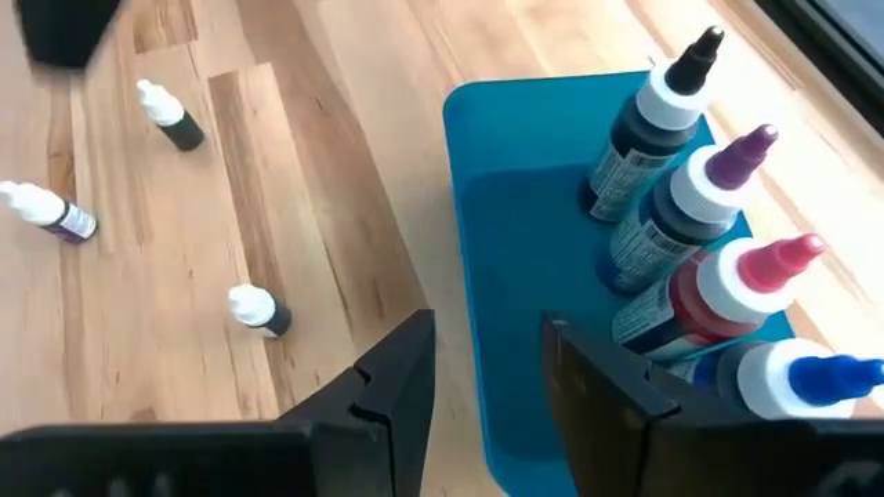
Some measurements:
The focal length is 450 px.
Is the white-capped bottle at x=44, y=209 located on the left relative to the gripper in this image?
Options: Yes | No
Yes
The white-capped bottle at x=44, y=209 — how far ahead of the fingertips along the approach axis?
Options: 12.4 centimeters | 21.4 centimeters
12.4 centimeters
